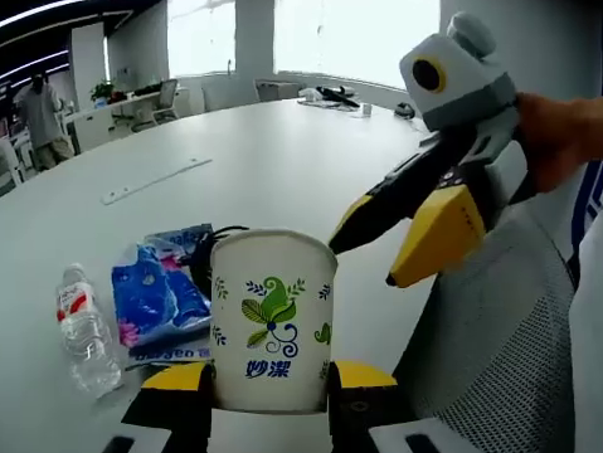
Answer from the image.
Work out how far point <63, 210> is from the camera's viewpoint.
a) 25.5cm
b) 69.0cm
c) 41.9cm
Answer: c)
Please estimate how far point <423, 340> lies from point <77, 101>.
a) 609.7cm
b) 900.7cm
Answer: a)
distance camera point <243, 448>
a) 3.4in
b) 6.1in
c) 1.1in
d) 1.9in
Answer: b)
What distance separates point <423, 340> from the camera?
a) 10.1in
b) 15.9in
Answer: a)
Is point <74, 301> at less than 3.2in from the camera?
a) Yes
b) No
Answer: b)
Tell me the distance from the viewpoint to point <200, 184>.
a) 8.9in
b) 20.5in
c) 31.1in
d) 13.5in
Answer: b)
